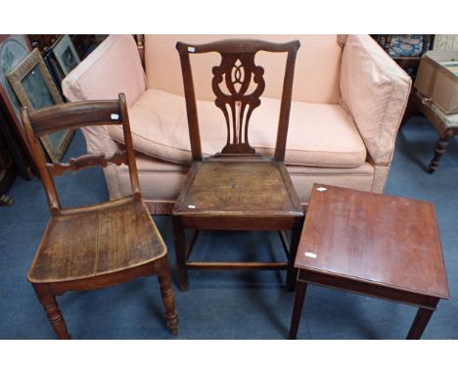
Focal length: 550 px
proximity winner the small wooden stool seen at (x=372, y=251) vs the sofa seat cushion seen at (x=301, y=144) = The small wooden stool.
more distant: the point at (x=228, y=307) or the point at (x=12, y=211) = The point at (x=12, y=211).
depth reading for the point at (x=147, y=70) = 9.6 ft.
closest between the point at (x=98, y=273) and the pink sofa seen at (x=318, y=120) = The point at (x=98, y=273).
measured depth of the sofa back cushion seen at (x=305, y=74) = 9.2 ft.
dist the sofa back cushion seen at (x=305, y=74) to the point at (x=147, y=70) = 2.7 ft.
